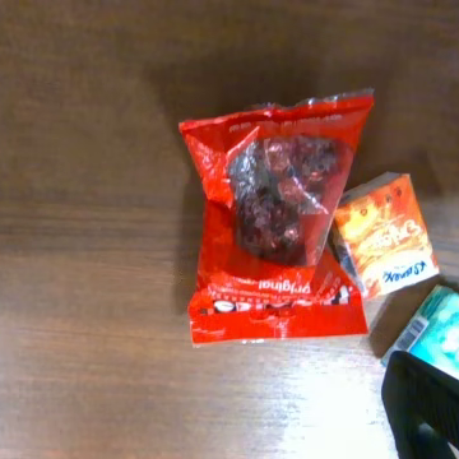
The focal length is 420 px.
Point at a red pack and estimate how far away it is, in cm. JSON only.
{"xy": [277, 292], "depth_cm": 24.9}
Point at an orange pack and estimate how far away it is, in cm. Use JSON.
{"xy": [381, 242], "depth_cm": 27.0}
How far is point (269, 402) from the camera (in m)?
0.324
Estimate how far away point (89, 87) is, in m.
0.261
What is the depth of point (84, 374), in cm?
30.8
